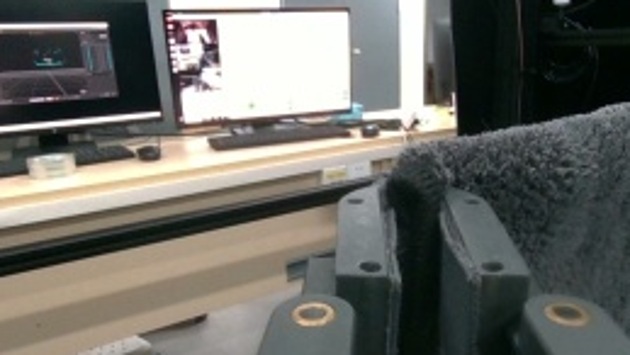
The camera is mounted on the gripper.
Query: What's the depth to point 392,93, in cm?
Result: Maybe 555.4 cm.
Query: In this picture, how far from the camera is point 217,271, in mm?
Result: 1476 mm or so.
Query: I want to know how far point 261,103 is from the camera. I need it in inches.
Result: That's 70.3 in.
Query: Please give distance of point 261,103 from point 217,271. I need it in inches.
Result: I'd say 23.6 in.
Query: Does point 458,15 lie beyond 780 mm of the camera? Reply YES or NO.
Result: YES
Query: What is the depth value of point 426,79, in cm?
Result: 521.7 cm or so.
